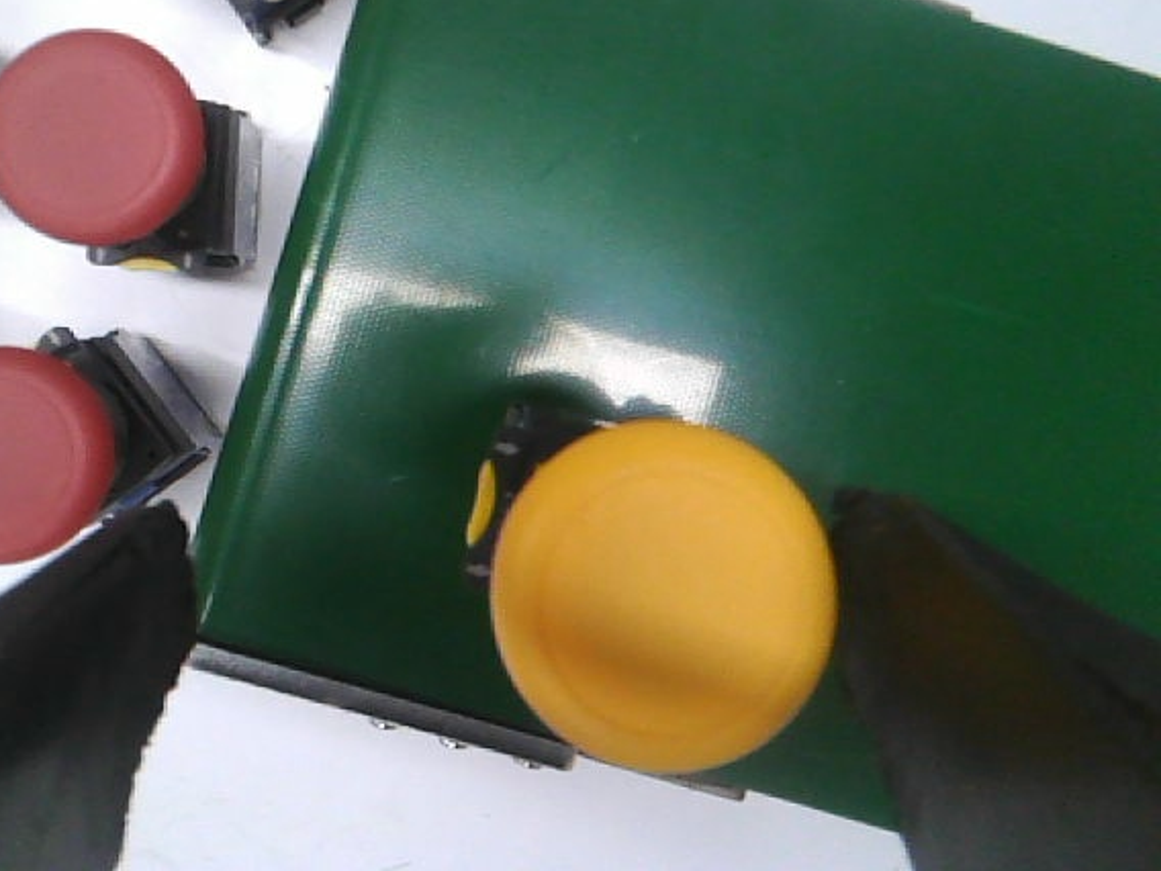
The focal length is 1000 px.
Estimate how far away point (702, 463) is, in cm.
10.9
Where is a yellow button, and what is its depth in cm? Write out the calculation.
Position in the image: (663, 596)
Edges: (495, 559), (832, 634)
Span in pixels = sqrt((832 - 495)^2 + (634 - 559)^2) = 345 px
True span: about 3.8 cm
Depth = focal length * true span / span in pixels = 1000 * 3.8 / 345 = 11.0 cm
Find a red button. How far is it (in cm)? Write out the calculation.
Position in the image: (1, 440)
Edges: (3, 348), (3, 563)
Span in pixels = 563 - 348 = 215 px
True span: about 3.8 cm
Depth = focal length * true span / span in pixels = 1000 * 3.8 / 215 = 17.7 cm
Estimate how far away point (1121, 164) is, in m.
0.189
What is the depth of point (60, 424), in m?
0.177
